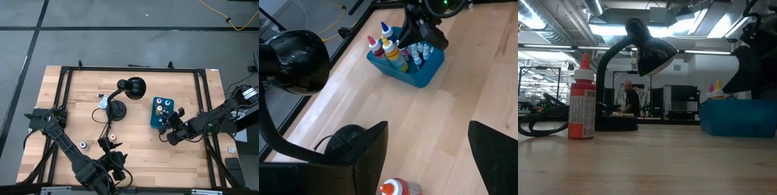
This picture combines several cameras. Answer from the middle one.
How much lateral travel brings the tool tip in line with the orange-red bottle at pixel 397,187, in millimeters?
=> 24 left
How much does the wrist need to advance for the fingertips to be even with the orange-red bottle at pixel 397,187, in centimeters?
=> 9.2
